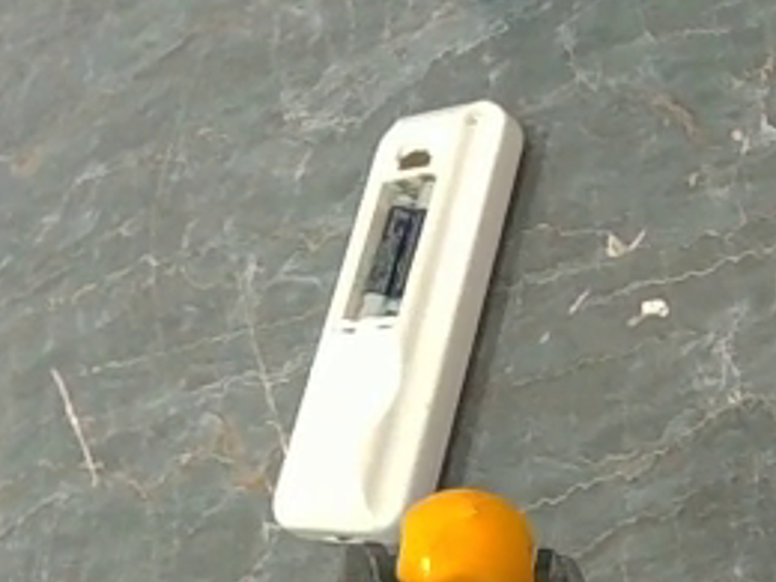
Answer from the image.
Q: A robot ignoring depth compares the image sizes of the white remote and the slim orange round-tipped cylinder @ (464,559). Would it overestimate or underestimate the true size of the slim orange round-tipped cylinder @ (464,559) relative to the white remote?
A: overestimate
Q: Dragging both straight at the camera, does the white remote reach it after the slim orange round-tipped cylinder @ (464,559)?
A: yes
